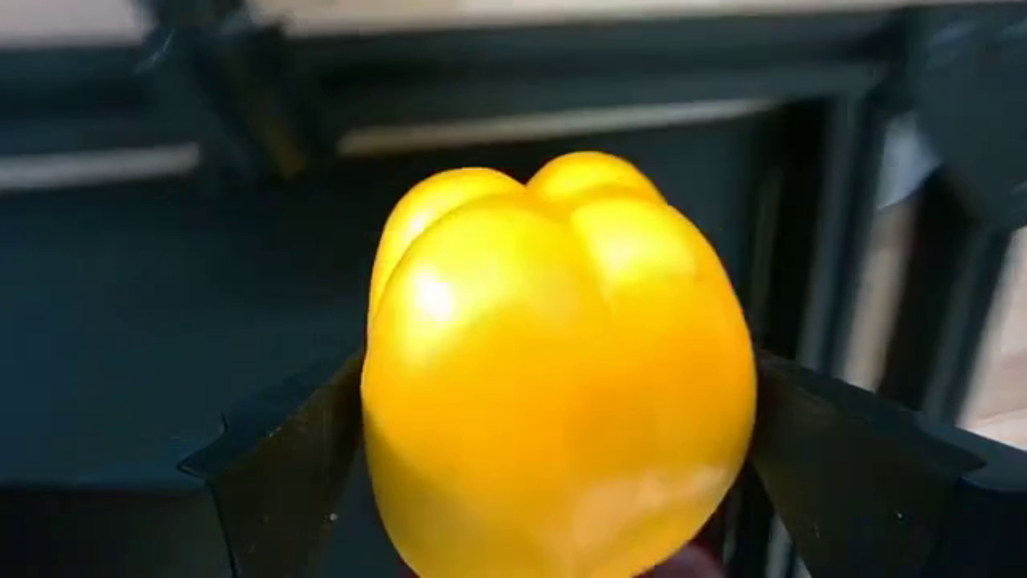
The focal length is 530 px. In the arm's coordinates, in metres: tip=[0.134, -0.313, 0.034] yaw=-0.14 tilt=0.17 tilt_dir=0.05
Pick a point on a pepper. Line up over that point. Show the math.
Pepper: pixel (559, 370)
Where the gripper would land: (562, 378)
Gap right in the image ≈ -0.007 m
Gap up in the image ≈ 0.015 m
Image right, in the arm's axes = (cos(yaw), sin(yaw)) = (cos(-0.14), sin(-0.14)) = (0.990, -0.140)
Image up, in the arm's axes = (-sin(yaw), cos(yaw)) = (0.140, 0.990)
Move = gap right * image right + gap up * image up = -0.007 * (0.990, -0.140) + 0.015 * (0.140, 0.990) = (-0.005, 0.016) m
Target = tip + move = (0.134, -0.313) + (-0.005, 0.016) = (0.129, -0.297) m
Length of the move = sqrt((-0.005)^2 + 0.016^2) = 0.017 m
Already lined up (within 0.02 m)? 0.017 < 0.02, so yes
